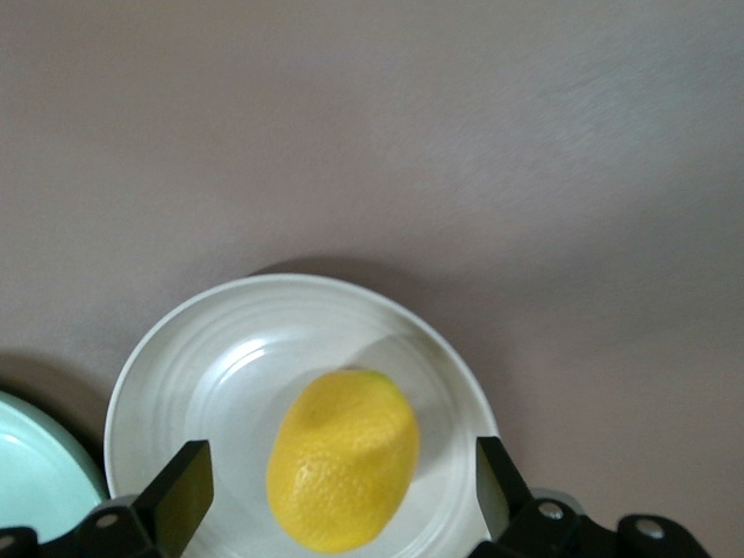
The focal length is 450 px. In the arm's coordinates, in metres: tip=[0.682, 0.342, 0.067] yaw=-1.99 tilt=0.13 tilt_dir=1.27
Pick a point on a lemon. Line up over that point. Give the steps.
Lemon: pixel (344, 453)
Where the gripper would land: (357, 413)
Gap right in the image ≈ -0.003 m
Gap up in the image ≈ -0.012 m
Image right, in the arm's axes = (cos(yaw), sin(yaw)) = (cos(-1.99), sin(-1.99)) = (-0.407, -0.913)
Image up, in the arm's axes = (-sin(yaw), cos(yaw)) = (0.913, -0.407)
Move = gap right × image right + gap up × image up = -0.003 × (-0.407, -0.913) + (-0.012) × (0.913, -0.407) = (-0.010, 0.008) m
Target = tip + move = (0.682, 0.342) + (-0.010, 0.008) = (0.672, 0.350) m
Length of the move = √((-0.010)² + 0.008²) = 0.013 m
Already lined up (within 0.02 m)? 0.013 < 0.02, so yes
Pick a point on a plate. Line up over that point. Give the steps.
Plate: pixel (215, 374)
Where the gripper would land: (357, 413)
Gap right in the image ≈ -0.081 m
Gap up in the image ≈ 0.001 m
Image right, in the arm's axes = (cos(yaw), sin(yaw)) = (cos(-1.99), sin(-1.99)) = (-0.407, -0.913)
Image up, in the arm's axes = (-sin(yaw), cos(yaw)) = (0.913, -0.407)
Move = gap right × image right + gap up × image up = -0.081 × (-0.407, -0.913) + 0.001 × (0.913, -0.407) = (0.034, 0.074) m
Target = tip + move = (0.682, 0.342) + (0.034, 0.074) = (0.716, 0.416) m
Length of the move = √(0.034² + 0.074²) = 0.081 m
Already lined up (within 0.02 m)? 0.081 ≥ 0.02, so no
